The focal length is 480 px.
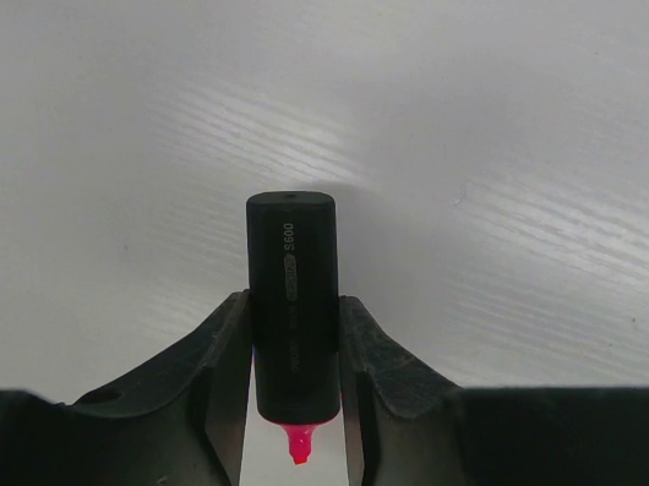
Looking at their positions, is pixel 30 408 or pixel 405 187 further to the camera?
pixel 405 187

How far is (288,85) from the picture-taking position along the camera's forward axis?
0.161 meters

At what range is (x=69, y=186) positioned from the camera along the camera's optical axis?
6.94 inches

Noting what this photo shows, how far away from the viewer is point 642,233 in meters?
0.156

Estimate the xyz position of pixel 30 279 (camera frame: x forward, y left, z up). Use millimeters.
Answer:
(185, 116, -14)

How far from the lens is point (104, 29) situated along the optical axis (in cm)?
16.4

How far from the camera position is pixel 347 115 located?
0.526 ft

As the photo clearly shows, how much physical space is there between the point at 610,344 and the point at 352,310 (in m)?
0.101

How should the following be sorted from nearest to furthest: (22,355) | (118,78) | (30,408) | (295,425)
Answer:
(30,408), (295,425), (118,78), (22,355)

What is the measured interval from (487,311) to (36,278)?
0.171 meters

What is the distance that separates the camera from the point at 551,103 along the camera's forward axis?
15.2cm

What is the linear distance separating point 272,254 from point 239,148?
5.2 centimetres

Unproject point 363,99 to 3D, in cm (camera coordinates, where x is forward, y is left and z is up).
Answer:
(15.9, -1.3, 4.7)

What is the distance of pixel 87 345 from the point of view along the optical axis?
7.39 inches

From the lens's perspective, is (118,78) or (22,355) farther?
(22,355)

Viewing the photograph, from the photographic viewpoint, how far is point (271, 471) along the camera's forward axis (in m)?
0.189

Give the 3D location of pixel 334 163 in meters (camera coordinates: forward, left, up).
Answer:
(0.164, -0.003, 0.027)

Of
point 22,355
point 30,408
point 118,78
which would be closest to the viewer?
point 30,408

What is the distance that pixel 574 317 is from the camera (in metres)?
0.164

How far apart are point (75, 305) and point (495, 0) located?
0.184 meters

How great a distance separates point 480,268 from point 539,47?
72mm

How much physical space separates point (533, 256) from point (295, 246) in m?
0.084

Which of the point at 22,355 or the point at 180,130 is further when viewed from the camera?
the point at 22,355
